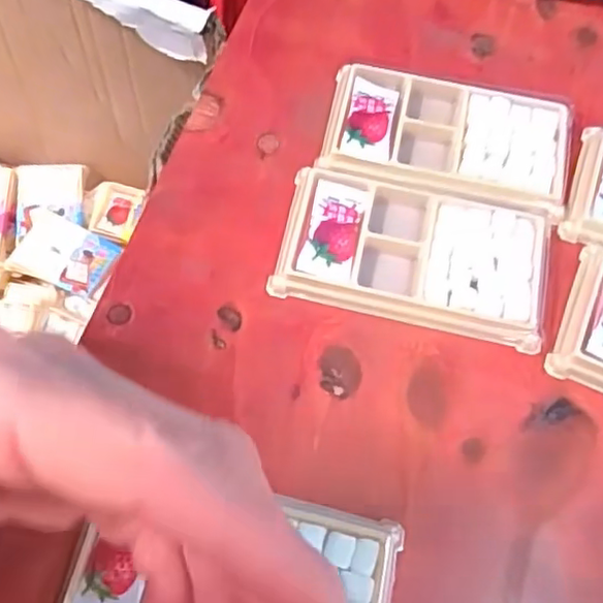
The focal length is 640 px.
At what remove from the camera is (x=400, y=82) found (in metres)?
0.400

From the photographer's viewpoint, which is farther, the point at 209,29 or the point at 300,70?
the point at 209,29

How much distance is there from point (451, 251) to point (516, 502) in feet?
0.422

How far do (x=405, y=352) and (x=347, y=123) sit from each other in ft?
0.455

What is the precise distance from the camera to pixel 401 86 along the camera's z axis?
1.300 feet

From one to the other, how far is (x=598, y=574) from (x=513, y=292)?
135 millimetres

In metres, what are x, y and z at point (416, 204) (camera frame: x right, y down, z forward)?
(0.063, -0.053, 0.362)

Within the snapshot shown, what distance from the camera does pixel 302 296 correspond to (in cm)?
33.3

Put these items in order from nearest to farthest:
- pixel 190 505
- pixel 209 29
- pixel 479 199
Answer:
pixel 190 505, pixel 479 199, pixel 209 29

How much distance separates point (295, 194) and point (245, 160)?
37 millimetres

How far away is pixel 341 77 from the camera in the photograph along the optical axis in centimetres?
40.2

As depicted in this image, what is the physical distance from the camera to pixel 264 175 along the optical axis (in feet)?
1.217

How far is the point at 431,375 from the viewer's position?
320mm

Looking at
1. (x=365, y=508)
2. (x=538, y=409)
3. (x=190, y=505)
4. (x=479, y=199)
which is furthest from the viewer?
(x=479, y=199)

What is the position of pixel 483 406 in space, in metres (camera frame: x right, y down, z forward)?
(0.088, 0.051, 0.315)

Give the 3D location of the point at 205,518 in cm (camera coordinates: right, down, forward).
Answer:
(-1.6, 3.5, 10.1)

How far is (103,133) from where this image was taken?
69.9 centimetres

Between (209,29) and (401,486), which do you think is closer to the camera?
(401,486)

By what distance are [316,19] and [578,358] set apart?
26.5 centimetres

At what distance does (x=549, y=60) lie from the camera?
43.9 cm

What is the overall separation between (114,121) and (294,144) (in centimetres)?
37.4

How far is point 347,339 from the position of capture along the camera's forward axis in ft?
1.072

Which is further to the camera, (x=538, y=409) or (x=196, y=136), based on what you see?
(x=196, y=136)
